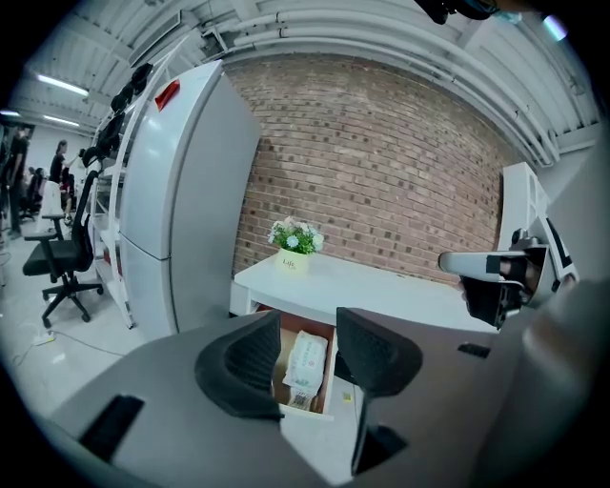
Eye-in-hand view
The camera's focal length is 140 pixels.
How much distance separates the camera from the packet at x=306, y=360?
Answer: roughly 0.36 metres
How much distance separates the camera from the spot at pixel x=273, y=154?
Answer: roughly 0.88 metres
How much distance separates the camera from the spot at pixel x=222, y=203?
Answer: roughly 0.70 metres
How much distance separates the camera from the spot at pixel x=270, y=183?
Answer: roughly 0.91 metres
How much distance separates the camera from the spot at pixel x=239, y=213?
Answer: roughly 0.89 metres
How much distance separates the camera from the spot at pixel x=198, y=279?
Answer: roughly 0.64 metres
